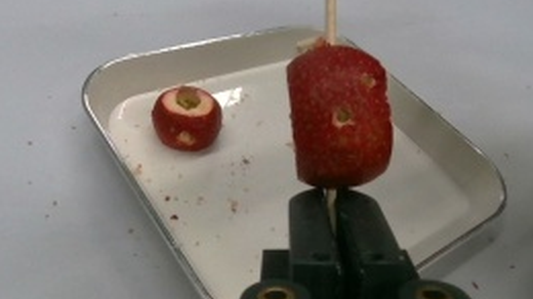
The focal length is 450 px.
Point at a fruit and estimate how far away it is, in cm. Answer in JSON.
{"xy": [187, 111], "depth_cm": 18.4}
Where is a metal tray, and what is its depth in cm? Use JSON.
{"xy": [214, 193], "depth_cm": 18.2}
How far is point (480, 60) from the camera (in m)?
0.314
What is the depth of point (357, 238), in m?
0.081
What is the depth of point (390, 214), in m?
0.196
